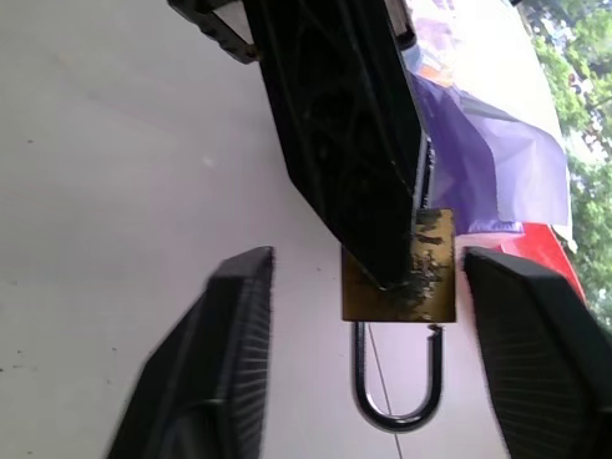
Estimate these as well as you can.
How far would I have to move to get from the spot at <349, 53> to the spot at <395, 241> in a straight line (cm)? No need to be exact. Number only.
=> 4
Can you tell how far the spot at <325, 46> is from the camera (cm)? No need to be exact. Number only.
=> 10
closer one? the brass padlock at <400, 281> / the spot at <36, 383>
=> brass padlock at <400, 281>
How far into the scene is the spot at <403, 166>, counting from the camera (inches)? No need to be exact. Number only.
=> 4
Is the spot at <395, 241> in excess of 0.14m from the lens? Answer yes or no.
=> No.
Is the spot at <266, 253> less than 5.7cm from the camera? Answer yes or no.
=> No.
